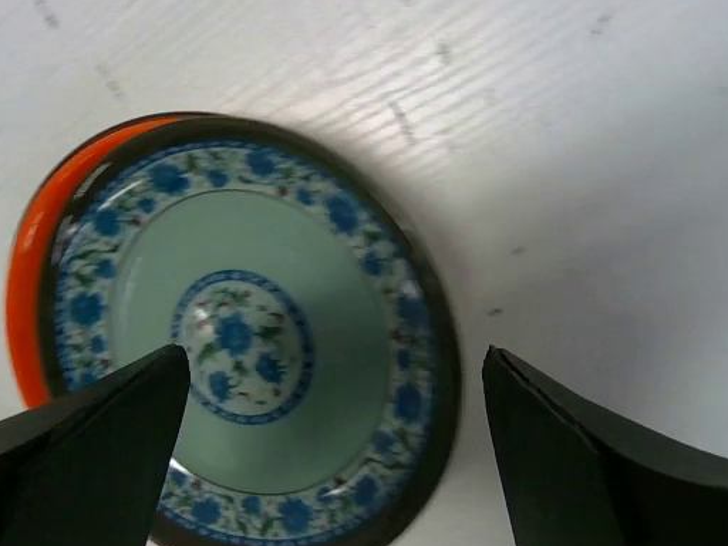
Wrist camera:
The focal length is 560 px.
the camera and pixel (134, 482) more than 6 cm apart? yep
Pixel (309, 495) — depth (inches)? About 7.4 in.
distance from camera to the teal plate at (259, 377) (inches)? Approximately 7.5 in.
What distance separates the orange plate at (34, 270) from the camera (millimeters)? Somewhere near 193 mm.
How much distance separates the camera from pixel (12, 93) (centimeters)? Pixel (12, 93) sits about 20.3 cm away.
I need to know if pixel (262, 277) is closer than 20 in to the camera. yep
